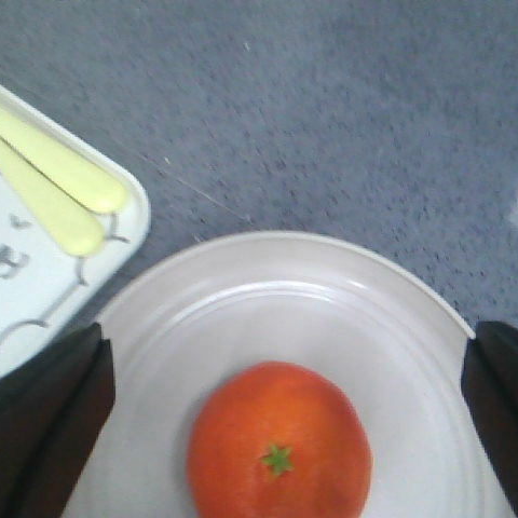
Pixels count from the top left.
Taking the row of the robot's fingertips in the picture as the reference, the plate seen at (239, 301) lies above it.
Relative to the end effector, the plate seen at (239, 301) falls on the left.
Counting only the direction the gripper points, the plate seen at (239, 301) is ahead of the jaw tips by 12.3 centimeters.
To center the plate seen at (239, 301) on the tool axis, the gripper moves 2.0 centimeters left and 4.2 centimeters down.
